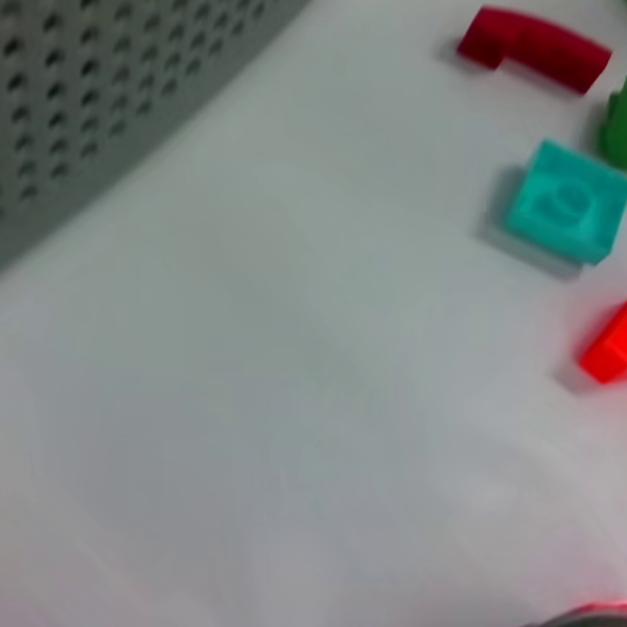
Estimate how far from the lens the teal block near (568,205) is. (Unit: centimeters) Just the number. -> 27.9
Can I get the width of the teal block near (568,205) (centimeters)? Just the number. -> 3.3
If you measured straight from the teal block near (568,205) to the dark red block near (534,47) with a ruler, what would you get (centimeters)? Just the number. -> 6.8
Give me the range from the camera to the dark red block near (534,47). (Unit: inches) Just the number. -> 12.3
